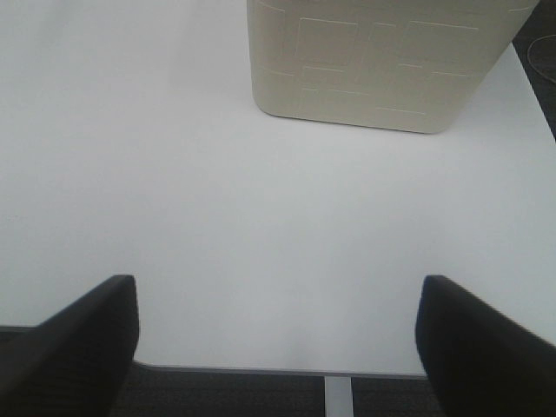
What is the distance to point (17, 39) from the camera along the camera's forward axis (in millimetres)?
542

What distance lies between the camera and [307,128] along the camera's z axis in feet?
1.535

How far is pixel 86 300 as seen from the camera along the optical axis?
3.91 inches

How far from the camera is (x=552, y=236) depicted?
397 mm

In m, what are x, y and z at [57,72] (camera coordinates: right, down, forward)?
(-0.255, -0.140, 0.507)

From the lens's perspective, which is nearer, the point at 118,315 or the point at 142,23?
the point at 118,315

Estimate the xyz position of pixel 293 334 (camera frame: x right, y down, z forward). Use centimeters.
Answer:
(1.2, 10.9, 33.7)

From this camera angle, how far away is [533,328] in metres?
0.346

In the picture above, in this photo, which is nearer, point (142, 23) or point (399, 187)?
point (399, 187)

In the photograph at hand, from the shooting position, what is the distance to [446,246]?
387mm

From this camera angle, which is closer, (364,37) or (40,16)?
(364,37)

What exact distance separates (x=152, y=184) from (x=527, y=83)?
44.6 centimetres

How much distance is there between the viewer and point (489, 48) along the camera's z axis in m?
0.353

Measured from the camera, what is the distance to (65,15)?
0.576m

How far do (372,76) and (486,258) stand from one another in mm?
190

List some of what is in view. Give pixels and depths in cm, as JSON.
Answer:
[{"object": "beige bin", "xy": [382, 61], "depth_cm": 38.1}]

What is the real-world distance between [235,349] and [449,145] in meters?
0.300
